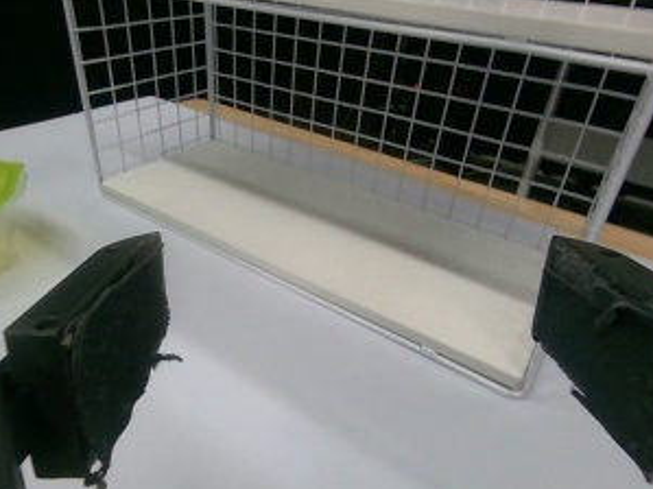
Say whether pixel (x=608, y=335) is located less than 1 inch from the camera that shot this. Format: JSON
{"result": false}
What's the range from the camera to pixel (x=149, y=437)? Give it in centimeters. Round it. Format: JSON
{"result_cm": 24}
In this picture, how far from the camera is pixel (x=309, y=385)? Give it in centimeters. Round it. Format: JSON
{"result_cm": 28}
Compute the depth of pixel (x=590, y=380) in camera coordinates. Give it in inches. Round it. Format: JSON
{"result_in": 3}
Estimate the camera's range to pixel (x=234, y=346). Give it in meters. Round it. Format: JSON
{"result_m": 0.30}
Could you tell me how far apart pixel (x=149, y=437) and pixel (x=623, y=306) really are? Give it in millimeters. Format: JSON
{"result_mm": 235}
